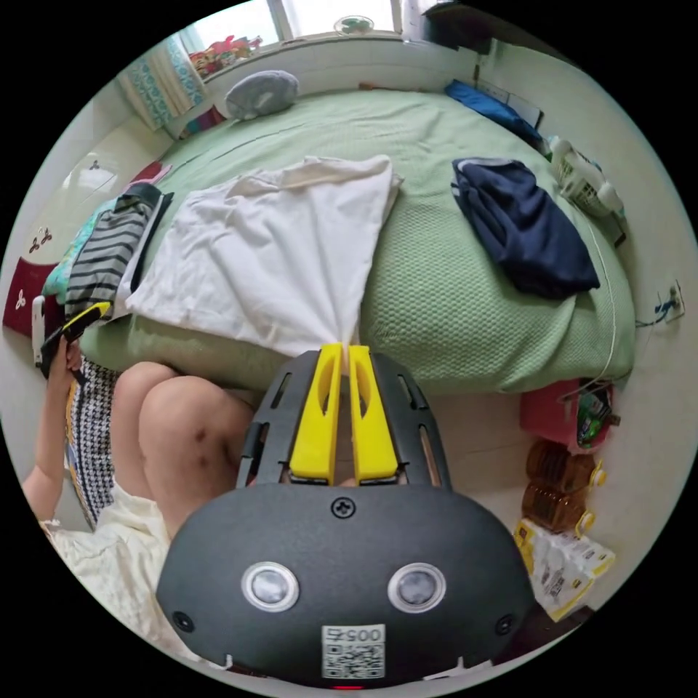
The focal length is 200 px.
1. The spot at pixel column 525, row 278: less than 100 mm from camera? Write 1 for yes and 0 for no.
0
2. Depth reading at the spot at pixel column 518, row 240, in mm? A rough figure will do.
206
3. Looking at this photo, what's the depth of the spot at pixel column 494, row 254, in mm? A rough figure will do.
223
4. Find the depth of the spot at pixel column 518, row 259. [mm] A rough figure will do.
204
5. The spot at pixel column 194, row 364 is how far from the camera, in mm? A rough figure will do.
305
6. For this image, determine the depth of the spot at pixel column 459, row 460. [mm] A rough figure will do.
665
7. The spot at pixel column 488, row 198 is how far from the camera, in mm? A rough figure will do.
226
